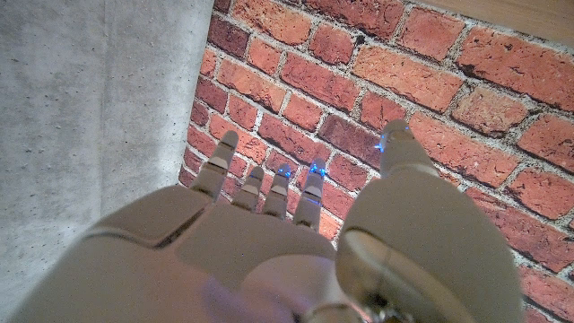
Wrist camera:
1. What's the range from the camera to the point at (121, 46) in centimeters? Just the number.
43.8
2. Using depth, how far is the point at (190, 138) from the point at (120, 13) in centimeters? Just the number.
29.5
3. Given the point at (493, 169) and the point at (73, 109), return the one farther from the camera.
point at (73, 109)
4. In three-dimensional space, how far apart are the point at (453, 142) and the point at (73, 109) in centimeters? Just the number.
75.5
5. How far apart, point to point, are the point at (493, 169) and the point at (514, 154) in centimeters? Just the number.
3.3
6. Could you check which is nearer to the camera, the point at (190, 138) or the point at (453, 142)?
point at (453, 142)
